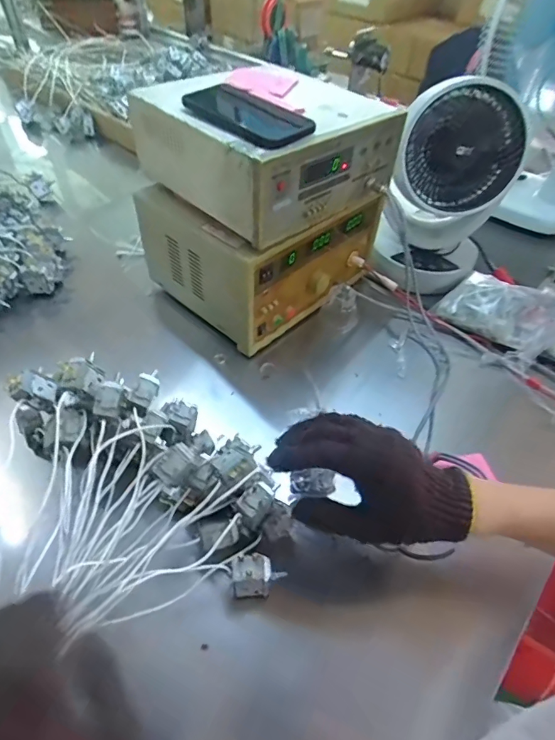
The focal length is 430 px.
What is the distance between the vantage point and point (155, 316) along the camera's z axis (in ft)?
2.40

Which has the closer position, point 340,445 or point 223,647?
point 340,445

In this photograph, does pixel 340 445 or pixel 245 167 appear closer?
pixel 340 445

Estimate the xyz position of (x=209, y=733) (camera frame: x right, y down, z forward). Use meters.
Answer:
(-0.069, 0.367, 0.435)

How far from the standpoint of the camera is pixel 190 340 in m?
0.71

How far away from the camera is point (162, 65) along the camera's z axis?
1165 millimetres

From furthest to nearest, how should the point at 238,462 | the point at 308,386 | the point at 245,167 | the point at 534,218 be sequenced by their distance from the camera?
the point at 534,218
the point at 308,386
the point at 245,167
the point at 238,462

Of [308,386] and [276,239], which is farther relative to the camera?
[308,386]

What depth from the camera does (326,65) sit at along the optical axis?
5.109 ft

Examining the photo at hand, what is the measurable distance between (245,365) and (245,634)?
0.35 metres

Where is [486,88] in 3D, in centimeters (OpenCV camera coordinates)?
(29.7, -39.9, 61.0)

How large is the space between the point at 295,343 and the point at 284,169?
0.28 metres

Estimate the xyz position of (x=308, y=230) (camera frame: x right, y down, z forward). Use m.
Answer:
(0.042, -0.186, 0.576)

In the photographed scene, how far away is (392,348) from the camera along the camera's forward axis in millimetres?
685

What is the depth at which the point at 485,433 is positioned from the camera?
26.17 inches

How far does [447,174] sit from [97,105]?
2.934ft

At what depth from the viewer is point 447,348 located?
706mm

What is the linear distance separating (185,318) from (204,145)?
0.989 ft

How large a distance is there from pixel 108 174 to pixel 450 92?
952mm

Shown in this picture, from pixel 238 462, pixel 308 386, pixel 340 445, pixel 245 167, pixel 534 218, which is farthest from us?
pixel 534 218

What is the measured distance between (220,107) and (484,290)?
1.619 feet

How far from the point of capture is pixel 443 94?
66.0 cm

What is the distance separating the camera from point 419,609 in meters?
0.51
